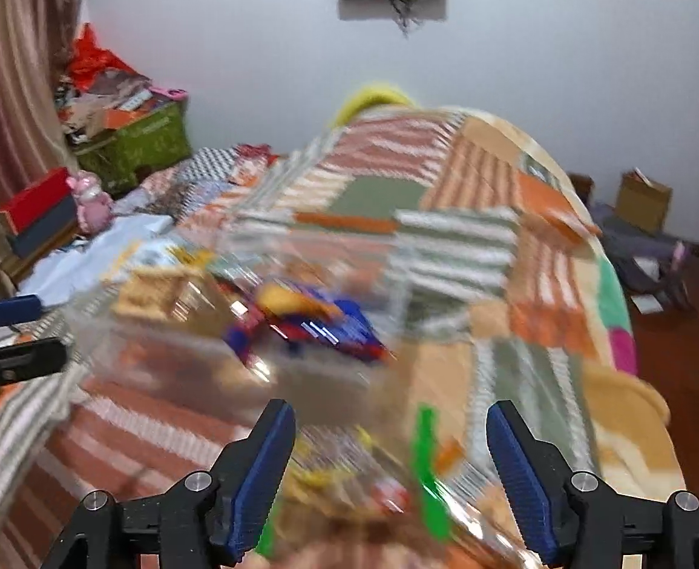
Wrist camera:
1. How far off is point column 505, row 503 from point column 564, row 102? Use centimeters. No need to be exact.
150 cm
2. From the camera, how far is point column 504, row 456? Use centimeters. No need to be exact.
Maybe 9 cm.
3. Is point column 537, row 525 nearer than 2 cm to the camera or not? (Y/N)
N
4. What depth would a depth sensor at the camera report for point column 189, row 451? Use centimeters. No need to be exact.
Close to 22 cm.
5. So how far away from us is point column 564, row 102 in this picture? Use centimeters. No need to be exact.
Somewhere near 116 cm.
